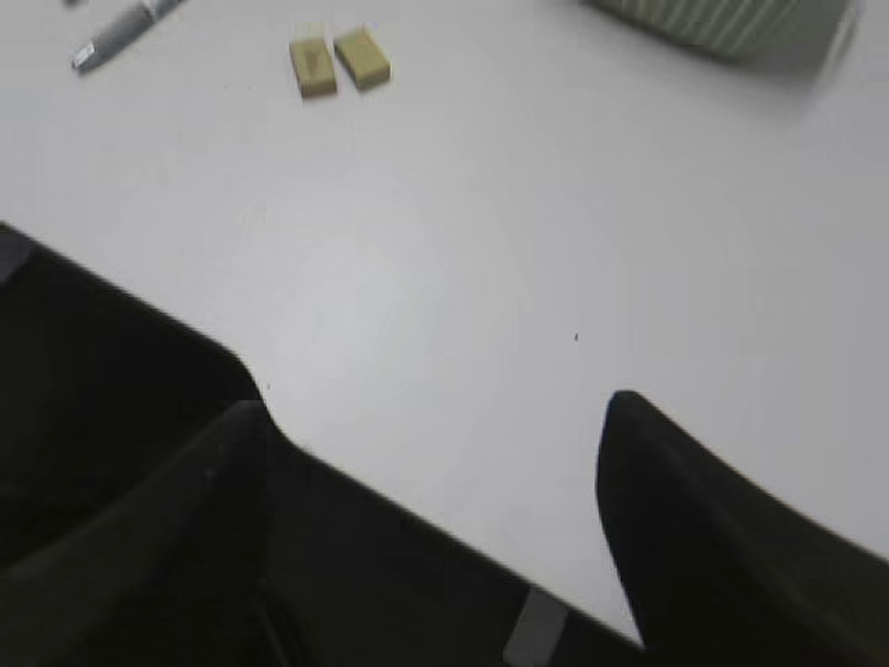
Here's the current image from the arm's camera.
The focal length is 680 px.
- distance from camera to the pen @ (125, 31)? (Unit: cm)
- about 40.1 centimetres
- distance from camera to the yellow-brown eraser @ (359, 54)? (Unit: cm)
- about 40.5 centimetres
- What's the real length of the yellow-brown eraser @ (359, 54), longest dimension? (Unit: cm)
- about 3.5 centimetres
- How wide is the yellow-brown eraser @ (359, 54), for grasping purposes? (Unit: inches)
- about 0.9 inches
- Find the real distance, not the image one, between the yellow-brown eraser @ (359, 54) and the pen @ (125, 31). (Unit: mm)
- about 136 millimetres
